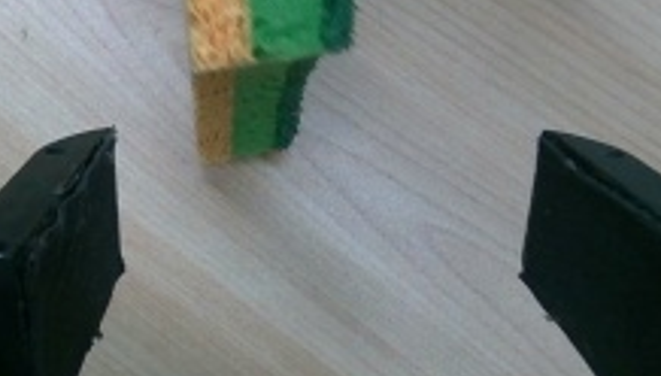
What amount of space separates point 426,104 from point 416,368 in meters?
0.075

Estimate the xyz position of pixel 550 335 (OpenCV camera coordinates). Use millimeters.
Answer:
(60, 40, 194)

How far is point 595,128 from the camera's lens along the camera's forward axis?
0.670ft

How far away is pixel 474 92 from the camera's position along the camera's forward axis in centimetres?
20.1

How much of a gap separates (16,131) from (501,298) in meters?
0.145

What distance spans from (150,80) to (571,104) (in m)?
0.126

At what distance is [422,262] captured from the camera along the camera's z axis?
0.192 metres

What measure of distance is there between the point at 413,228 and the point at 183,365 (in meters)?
0.074

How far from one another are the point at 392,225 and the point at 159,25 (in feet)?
0.297

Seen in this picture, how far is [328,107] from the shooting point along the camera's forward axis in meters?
0.195

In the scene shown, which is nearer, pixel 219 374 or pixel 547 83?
pixel 219 374

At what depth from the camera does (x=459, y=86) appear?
201mm

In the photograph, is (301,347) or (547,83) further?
(547,83)

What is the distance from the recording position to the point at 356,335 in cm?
18.6

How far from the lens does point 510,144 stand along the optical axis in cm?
20.0

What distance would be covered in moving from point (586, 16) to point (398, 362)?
12.0cm

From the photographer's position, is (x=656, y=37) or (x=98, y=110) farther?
(x=656, y=37)

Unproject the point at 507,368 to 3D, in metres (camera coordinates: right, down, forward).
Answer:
(0.048, 0.049, 0.191)

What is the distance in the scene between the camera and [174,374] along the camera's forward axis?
7.00 inches

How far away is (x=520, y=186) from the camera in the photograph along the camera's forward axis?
0.653ft

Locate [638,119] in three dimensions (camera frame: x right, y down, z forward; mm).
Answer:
(92, -21, 207)
